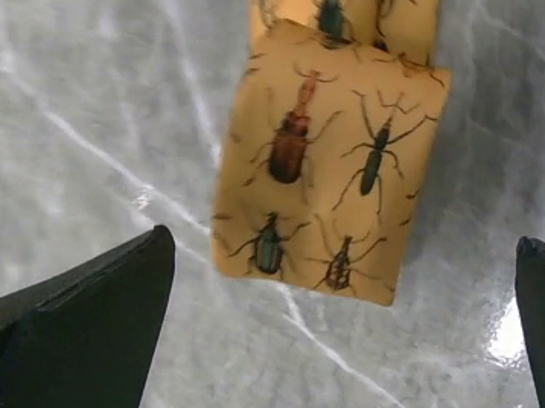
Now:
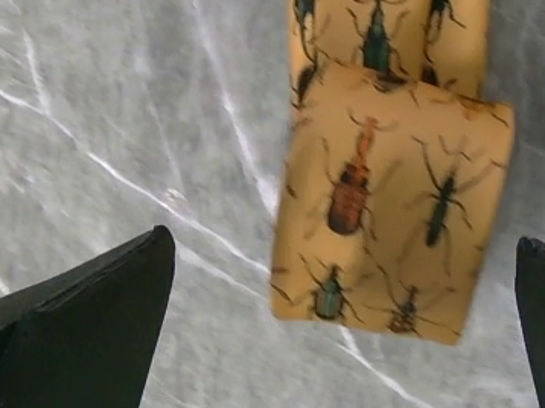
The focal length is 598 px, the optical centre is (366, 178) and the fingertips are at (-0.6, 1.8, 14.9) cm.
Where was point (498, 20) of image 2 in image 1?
[448, 1]
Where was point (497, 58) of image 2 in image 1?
[445, 36]
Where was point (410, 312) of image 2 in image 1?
[344, 263]
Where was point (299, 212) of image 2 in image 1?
[241, 158]
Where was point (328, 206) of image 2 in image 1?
[269, 153]
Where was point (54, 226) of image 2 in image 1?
[9, 185]
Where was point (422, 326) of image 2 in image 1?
[356, 279]
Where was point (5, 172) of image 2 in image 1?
out of view
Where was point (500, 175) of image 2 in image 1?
[432, 128]
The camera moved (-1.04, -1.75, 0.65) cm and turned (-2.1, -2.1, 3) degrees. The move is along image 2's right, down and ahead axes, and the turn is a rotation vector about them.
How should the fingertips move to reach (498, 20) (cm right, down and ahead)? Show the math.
In image 1: (448, 1)
Lens distortion: small
With the camera's turn undone = (448, 1) rotated by (2.1, 2.1, -3) degrees = (461, -29)
Disparity in y = -29 - 20 = -49 px
Pixels from centre = -29 - 178 = -207 px
Depth = (focal length * move down - pixels from centre * move ahead) / disparity = (598 * (-1.75) - (-207) * 0.65) / (-49) = (-1046.5 - (-134.55)) / (-49) = -911.95 / (-49) = 18.6 cm
Right of the camera = (x - centre x) * depth / focal length = (498 - 366) * 18.6 / 598 = 4.1 cm
Down from the camera = (y - centre y) * depth / focal length = (20 - 178) * 18.6 / 598 = -4.9 cm
From the fingertips = (right, down, depth) - fingertips = (4.1, -4.9, 18.6) - (-0.6, 1.8, 14.9) = (4.7, -6.7, 3.7) cm
Between the fingers? no
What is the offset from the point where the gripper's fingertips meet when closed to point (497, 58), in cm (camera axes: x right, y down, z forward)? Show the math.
In image 1: (445, 36)
Lens distortion: small
With the camera's turn undone = (445, 36) rotated by (2.1, 2.1, -3) degrees = (460, 7)
Disparity in y = 7 - 58 = -51 px
Pixels from centre = 7 - 178 = -171 px
Depth = (focal length * move down - pixels from centre * move ahead) / disparity = (598 * (-1.75) - (-171) * 0.65) / (-51) = (-1046.5 - (-111.15)) / (-51) = -935.35 / (-51) = 18.3 cm
Right of the camera = (x - centre x) * depth / focal length = (497 - 366) * 18.3 / 598 = 4.0 cm
Down from the camera = (y - centre y) * depth / focal length = (58 - 178) * 18.3 / 598 = -3.7 cm
From the fingertips = (right, down, depth) - fingertips = (4.0, -3.7, 18.3) - (-0.6, 1.8, 14.9) = (4.6, -5.5, 3.4) cm
Between the fingers? no
